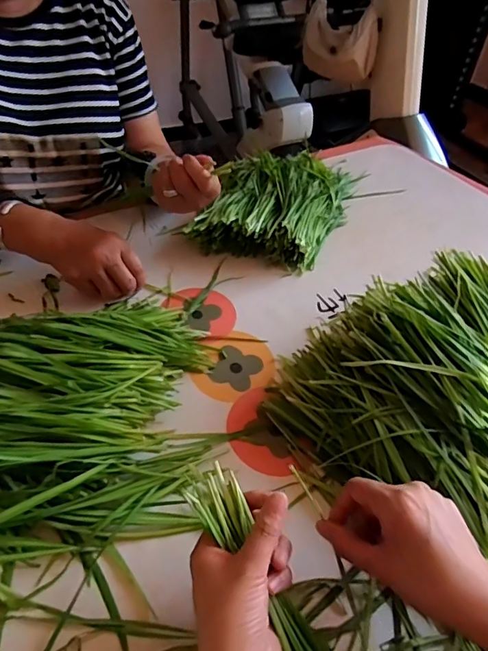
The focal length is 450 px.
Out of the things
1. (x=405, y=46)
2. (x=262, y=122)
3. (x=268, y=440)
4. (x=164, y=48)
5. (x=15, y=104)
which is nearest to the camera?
(x=268, y=440)

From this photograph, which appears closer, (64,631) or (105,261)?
(64,631)

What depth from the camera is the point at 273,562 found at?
0.303 m

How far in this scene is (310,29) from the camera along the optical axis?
1.229 m

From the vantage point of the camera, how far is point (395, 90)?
1.257 m

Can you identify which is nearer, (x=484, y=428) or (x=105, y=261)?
(x=484, y=428)

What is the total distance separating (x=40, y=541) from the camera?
0.368 m

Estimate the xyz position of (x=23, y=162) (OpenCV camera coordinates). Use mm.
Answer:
(-315, -232, 647)

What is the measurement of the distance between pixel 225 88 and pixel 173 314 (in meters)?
2.060

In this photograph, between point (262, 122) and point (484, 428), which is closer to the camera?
point (484, 428)

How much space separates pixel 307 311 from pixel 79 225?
29.9cm

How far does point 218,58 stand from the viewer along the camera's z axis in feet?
7.113

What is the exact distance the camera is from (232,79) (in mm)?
2223

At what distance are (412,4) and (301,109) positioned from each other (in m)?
0.732

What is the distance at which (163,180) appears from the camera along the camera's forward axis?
54.3 centimetres

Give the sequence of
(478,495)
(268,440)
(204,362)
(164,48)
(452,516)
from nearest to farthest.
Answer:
1. (452,516)
2. (478,495)
3. (268,440)
4. (204,362)
5. (164,48)

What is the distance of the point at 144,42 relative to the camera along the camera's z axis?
7.180 ft

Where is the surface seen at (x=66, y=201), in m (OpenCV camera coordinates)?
(-0.275, -0.192, 0.702)

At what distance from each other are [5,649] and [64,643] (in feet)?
0.140

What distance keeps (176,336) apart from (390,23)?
44.51 inches

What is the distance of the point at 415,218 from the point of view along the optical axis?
0.749 metres

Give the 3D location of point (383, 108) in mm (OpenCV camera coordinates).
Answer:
(403, -627, 1309)

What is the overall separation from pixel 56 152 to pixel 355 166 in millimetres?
535
